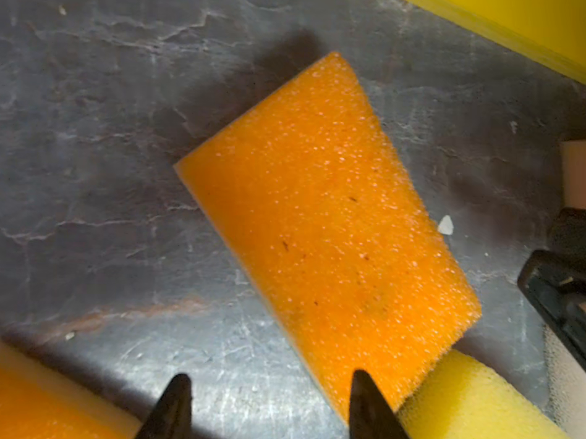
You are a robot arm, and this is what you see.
Looking at this picture, how long is the orange sponge near (301, 187)?
4.5 inches.

Give your best guess for how wide the orange sponge near (301, 187) is.
2.6 inches.

Depth estimate for the orange sponge near (301, 187), please.
5.6 inches.

